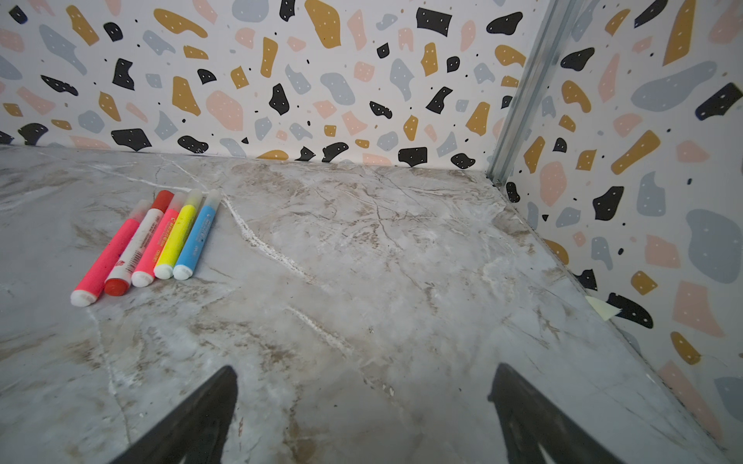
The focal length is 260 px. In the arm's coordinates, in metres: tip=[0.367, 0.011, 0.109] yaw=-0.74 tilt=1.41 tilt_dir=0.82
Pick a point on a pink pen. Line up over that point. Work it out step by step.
Pink pen: at (86, 294)
Going straight down, the gripper lands: below the picture
Offset right in the picture ≈ -0.219 m
Offset up in the picture ≈ 0.097 m
Picture right, in the arm's axes = (cos(yaw), sin(yaw)) = (cos(-0.74), sin(-0.74)) = (0.738, -0.674)
Picture up, in the arm's axes = (-sin(yaw), cos(yaw)) = (0.674, 0.738)
Move = offset right × picture right + offset up × picture up = -0.219 × (0.738, -0.674) + 0.097 × (0.674, 0.738) = (-0.096, 0.219) m
New position = tip + move = (0.367, 0.011) + (-0.096, 0.219) = (0.271, 0.230) m
Distance to move = √((-0.096)² + 0.219²) = 0.239 m
Lined up already (within 0.02 m)? 0.239 ≥ 0.02, so no
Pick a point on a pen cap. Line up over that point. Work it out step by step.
Pen cap: at (163, 197)
Going straight down, the gripper lands: below the picture
Offset right in the picture ≈ -0.234 m
Offset up in the picture ≈ 0.229 m
Picture right, in the arm's axes = (cos(yaw), sin(yaw)) = (cos(-0.74), sin(-0.74)) = (0.738, -0.674)
Picture up, in the arm's axes = (-sin(yaw), cos(yaw)) = (0.674, 0.738)
Move = offset right × picture right + offset up × picture up = -0.234 × (0.738, -0.674) + 0.229 × (0.674, 0.738) = (-0.018, 0.327) m
New position = tip + move = (0.367, 0.011) + (-0.018, 0.327) = (0.349, 0.338) m
Distance to move = √((-0.018)² + 0.327²) = 0.327 m
Lined up already (within 0.02 m)? 0.327 ≥ 0.02, so no
